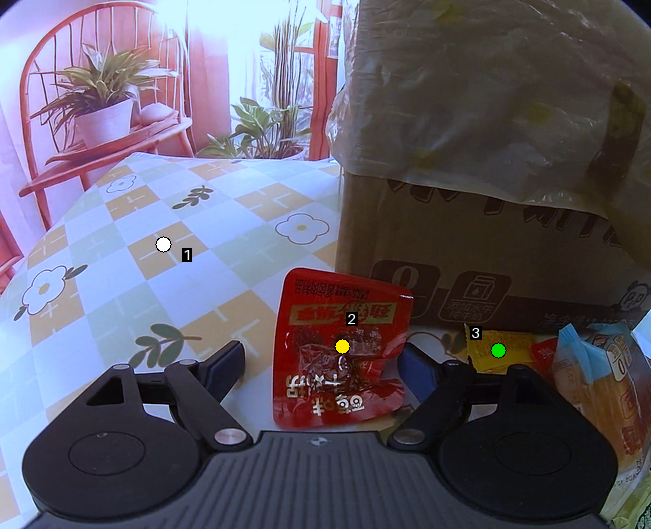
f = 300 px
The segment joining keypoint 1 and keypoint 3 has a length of 25.6 centimeters.
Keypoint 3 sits 15.6 centimeters from the camera.
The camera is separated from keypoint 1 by 22.6 centimeters.
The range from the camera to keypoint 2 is 14.1 centimeters.
